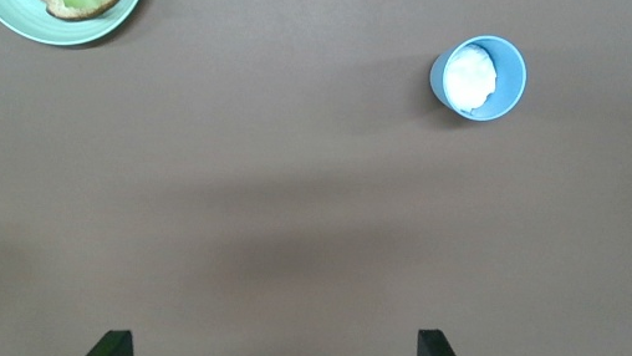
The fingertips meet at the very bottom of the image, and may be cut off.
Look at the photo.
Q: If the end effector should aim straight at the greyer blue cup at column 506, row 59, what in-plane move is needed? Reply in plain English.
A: Jog 21.8cm to the right and 13.6cm up.
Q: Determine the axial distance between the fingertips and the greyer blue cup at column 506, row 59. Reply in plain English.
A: Approximately 35.0cm.
